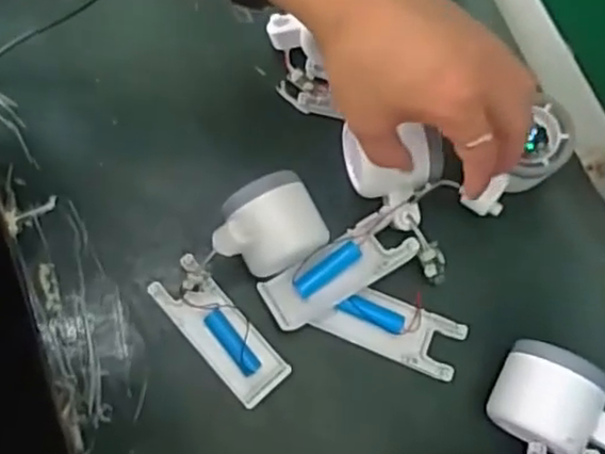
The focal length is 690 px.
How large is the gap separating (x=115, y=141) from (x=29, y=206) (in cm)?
8.1

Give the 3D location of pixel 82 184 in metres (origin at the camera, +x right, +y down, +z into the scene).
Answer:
(-0.163, -0.031, 0.495)

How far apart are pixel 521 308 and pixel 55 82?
381 mm

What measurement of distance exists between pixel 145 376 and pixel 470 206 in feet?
0.819

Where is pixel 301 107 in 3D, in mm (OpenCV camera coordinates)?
(-1, -89, 516)

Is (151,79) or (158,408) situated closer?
(158,408)

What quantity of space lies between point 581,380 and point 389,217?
0.150m

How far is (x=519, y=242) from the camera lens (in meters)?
0.517

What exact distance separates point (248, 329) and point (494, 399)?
0.527 feet

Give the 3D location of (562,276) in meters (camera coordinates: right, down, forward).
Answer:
(0.180, 0.034, 0.511)

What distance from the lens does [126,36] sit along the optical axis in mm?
522

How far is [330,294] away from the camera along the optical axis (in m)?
0.469

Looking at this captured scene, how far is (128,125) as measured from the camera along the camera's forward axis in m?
0.516

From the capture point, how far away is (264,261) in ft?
1.447

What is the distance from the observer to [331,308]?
1.550 feet

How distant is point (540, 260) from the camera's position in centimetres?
51.5

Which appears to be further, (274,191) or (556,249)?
(556,249)

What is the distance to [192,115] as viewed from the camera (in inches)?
20.76

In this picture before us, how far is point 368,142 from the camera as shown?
1.338ft

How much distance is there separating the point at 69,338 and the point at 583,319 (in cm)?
35.2

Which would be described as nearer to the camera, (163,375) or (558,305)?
(163,375)
